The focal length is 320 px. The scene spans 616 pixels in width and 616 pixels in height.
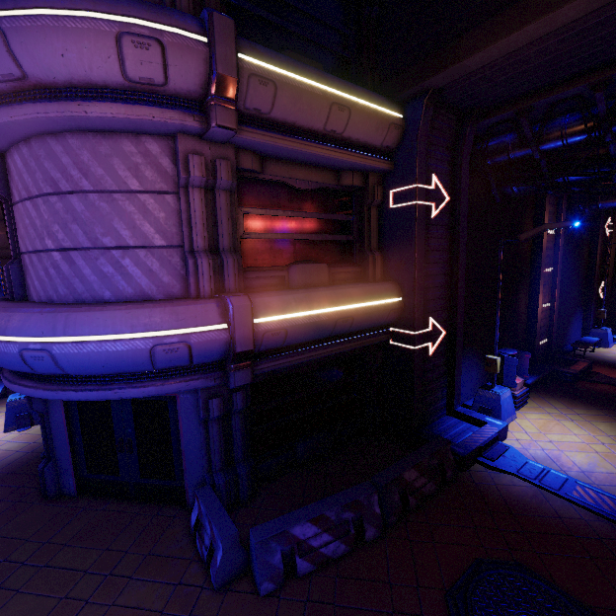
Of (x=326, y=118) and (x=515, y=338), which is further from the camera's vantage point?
(x=515, y=338)

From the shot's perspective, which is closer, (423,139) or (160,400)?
(160,400)

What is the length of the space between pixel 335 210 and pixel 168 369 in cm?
573

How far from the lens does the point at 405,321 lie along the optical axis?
8.74 m

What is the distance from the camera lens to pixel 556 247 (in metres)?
14.5

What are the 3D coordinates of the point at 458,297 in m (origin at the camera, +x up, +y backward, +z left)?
(0.33, -9.66, -4.63)

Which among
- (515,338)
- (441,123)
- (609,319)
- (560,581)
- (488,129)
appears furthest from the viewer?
(609,319)

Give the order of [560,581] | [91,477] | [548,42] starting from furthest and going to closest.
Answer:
[91,477] > [548,42] > [560,581]

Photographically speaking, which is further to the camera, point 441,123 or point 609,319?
point 609,319

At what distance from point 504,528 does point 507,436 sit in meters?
3.75

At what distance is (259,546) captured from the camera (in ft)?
17.0

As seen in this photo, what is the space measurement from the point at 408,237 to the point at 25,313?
8.24m

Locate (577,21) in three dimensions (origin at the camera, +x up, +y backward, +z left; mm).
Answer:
(4986, -5422, -4677)

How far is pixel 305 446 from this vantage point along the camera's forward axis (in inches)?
328

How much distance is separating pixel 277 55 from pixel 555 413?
13018mm

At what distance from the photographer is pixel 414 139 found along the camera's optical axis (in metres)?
7.88

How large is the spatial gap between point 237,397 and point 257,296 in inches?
87.6

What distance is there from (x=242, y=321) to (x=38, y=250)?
4.26 meters

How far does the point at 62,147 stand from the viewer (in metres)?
5.60

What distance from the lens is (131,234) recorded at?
19.3ft

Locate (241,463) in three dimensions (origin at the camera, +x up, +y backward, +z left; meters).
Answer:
(-3.50, -7.15, 1.50)

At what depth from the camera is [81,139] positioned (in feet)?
18.2

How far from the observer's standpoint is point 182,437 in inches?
268
